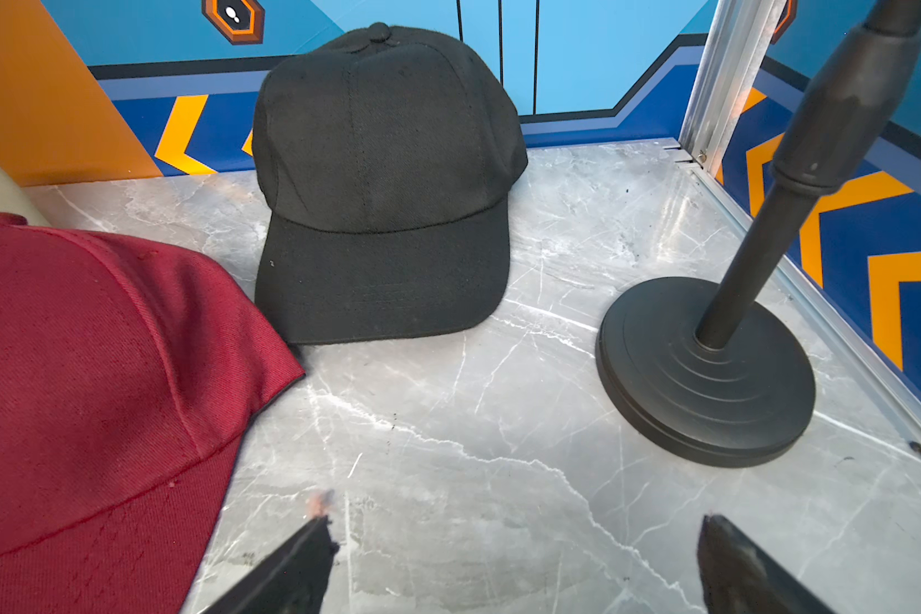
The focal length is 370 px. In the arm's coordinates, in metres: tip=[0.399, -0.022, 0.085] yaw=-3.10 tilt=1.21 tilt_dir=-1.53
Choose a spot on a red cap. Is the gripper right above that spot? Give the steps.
Red cap: pixel (141, 359)
Where the gripper would land: (517, 595)
Error right in the picture ≈ -0.154 m
Error up in the picture ≈ 0.064 m
Picture right, in the arm's axes = (cos(yaw), sin(yaw)) = (cos(-3.10), sin(-3.10)) = (-0.999, -0.042)
Picture up, in the arm's axes = (-sin(yaw), cos(yaw)) = (0.042, -0.999)
Move = error right * picture right + error up * picture up = -0.154 * (-0.999, -0.042) + 0.064 * (0.042, -0.999) = (0.157, -0.057) m
Target = tip + move = (0.399, -0.022) + (0.157, -0.057) = (0.556, -0.079) m
Length of the move = sqrt(0.157^2 + (-0.057)^2) = 0.167 m
Lined up (within 0.02 m)? 0.167 >= 0.02, so no
